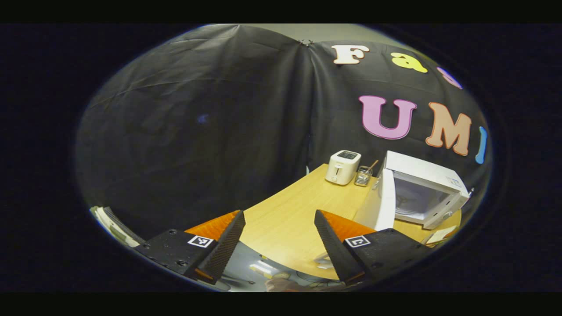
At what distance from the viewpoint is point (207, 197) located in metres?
0.55

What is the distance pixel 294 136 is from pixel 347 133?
12.59 inches

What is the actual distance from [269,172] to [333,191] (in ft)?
1.18

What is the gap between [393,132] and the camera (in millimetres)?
541

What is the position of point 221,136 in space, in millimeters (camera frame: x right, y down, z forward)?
(-243, -113, 531)

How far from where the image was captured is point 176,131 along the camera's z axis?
1.319 ft

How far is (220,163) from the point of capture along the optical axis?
22.17 inches

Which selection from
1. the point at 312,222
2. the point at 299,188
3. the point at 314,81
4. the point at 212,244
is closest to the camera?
the point at 212,244

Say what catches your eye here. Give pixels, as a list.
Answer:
- door [380, 204]

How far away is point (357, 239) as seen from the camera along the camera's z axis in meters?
0.07

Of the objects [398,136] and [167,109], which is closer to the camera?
[167,109]

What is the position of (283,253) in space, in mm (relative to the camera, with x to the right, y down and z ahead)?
(7, 279, 293)

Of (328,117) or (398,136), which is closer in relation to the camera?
(398,136)

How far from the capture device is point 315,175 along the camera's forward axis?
0.74 metres

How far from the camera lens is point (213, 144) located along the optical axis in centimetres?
51.6

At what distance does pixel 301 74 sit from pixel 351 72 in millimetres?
300

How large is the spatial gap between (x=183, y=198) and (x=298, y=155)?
0.73 metres

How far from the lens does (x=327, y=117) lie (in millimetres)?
780
